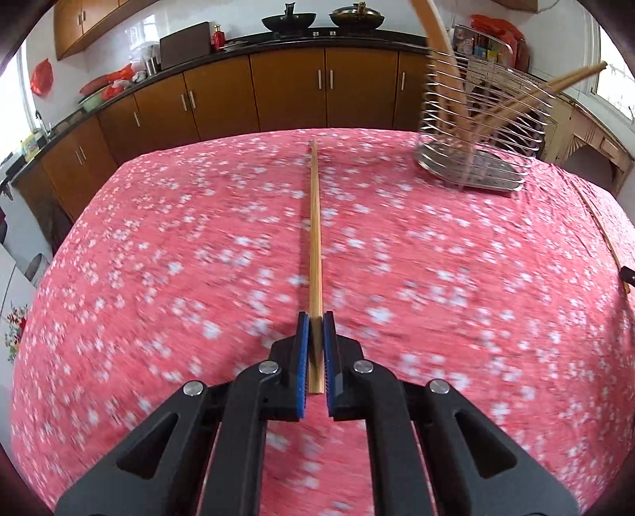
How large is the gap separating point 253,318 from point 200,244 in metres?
0.078

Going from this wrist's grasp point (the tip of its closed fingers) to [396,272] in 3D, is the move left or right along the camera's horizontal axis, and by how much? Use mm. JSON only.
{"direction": "right", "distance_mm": 51}

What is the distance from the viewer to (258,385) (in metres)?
0.066

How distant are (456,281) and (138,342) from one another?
0.212 meters

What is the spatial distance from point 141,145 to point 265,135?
151.9cm

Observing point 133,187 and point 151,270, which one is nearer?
point 151,270

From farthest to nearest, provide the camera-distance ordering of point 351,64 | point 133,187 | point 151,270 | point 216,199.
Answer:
point 351,64 > point 133,187 > point 216,199 > point 151,270

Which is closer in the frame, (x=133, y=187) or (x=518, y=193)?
(x=518, y=193)

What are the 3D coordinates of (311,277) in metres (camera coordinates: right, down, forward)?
(-0.003, 0.012, 0.146)

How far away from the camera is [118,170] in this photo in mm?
288

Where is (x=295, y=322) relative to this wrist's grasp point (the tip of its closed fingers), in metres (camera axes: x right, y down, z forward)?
(-0.012, 0.001, 0.001)

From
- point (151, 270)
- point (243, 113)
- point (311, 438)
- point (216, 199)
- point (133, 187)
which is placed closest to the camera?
point (311, 438)

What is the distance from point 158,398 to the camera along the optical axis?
0.100m

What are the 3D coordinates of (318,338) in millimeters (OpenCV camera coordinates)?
(1, 41, 121)

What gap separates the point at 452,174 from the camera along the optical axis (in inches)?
7.98

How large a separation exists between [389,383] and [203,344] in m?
0.105

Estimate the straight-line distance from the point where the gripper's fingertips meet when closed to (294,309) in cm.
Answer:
1.5

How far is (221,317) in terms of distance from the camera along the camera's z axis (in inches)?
5.27

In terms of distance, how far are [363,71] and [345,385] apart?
1347mm

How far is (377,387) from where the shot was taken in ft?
0.211

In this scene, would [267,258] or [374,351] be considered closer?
[374,351]

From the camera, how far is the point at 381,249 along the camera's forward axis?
16.2 centimetres

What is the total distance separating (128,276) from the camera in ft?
0.504

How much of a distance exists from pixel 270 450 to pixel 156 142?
5.571 feet

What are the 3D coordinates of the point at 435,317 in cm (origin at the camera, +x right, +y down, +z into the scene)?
(6.9, 3.5, 12.8)

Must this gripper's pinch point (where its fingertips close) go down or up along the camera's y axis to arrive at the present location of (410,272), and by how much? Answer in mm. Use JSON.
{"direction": "up", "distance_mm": 25}

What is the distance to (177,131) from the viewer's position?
1157 mm
